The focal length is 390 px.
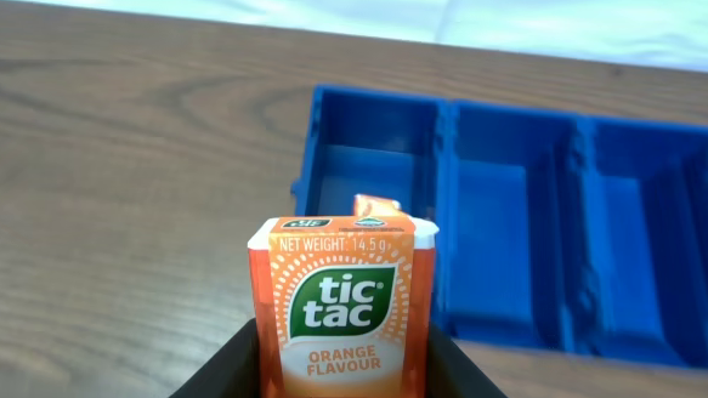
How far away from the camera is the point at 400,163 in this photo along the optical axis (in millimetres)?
373

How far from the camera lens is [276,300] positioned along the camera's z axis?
0.243 ft

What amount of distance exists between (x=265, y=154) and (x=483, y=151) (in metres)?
0.201

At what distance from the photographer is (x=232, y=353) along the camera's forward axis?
7.8 centimetres

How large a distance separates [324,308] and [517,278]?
0.307 meters

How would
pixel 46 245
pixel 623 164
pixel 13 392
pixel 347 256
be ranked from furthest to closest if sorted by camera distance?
pixel 623 164
pixel 46 245
pixel 13 392
pixel 347 256

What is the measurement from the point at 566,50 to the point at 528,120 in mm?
172

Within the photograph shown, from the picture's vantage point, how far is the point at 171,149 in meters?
0.360

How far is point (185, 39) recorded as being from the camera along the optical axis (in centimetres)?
40.7

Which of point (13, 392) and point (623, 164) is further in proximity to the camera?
point (623, 164)

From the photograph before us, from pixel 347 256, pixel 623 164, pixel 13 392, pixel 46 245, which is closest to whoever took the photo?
pixel 347 256

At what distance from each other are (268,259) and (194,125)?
0.339 m

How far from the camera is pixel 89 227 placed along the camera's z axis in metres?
0.327

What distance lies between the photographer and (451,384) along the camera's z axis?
6.7 cm

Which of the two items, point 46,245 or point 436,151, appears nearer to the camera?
point 436,151

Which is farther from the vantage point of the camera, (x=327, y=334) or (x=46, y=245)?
(x=46, y=245)

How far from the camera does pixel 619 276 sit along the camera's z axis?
0.347 meters

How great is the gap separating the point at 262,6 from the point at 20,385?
1.282ft

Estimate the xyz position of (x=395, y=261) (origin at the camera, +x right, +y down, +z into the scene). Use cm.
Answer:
(0.8, 1.2, 7.3)

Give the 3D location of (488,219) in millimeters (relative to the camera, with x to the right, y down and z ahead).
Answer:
(121, 18, 359)

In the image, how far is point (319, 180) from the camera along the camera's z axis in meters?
0.335

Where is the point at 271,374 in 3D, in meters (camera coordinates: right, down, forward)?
(-0.017, 0.035, 0.078)

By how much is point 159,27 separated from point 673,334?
1.790 ft
